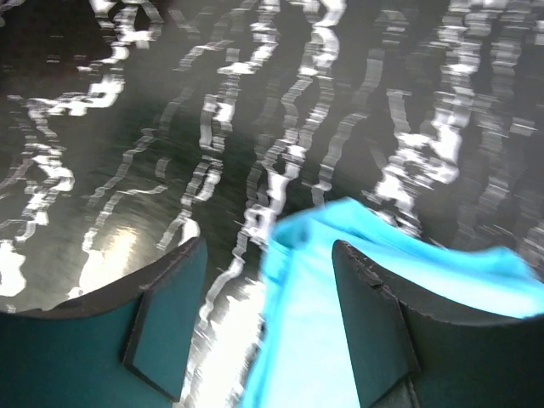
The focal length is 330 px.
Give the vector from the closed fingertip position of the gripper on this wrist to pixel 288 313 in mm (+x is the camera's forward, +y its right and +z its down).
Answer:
(109, 14, 63)

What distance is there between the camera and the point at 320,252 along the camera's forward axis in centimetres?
25.9

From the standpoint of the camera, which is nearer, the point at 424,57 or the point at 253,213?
the point at 253,213

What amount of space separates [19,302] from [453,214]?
356 mm

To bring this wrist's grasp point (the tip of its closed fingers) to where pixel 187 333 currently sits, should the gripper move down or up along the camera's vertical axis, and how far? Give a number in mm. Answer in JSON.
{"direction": "down", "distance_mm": 27}

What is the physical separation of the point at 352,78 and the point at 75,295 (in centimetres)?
28.1

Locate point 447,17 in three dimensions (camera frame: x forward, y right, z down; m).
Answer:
(0.305, 0.162, -0.177)

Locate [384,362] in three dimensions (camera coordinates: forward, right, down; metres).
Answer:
(0.086, 0.029, 0.041)

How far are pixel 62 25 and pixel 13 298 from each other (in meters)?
0.204

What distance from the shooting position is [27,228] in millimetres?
237

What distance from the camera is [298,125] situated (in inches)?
10.85

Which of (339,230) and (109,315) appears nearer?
(109,315)

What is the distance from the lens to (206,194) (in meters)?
0.260

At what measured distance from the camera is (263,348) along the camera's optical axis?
26.0 centimetres

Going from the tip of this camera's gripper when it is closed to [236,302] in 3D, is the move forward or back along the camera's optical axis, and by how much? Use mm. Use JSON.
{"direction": "forward", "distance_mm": 112}

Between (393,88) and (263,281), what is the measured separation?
0.663ft

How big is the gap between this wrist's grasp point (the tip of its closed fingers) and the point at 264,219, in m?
0.119

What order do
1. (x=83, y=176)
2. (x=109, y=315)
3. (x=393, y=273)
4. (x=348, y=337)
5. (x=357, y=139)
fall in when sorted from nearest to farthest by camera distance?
(x=109, y=315) → (x=393, y=273) → (x=348, y=337) → (x=83, y=176) → (x=357, y=139)

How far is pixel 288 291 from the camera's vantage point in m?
0.261

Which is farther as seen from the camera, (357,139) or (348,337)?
(357,139)

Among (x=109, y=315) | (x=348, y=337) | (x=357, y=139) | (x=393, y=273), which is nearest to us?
(x=109, y=315)

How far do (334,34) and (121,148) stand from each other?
0.201 m

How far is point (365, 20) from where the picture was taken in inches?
11.44

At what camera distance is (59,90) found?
0.245m

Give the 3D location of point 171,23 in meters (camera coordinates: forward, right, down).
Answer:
(0.261, -0.081, -0.146)

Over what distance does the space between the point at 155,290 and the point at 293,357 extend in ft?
0.641

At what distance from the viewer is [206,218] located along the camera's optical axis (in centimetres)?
26.0
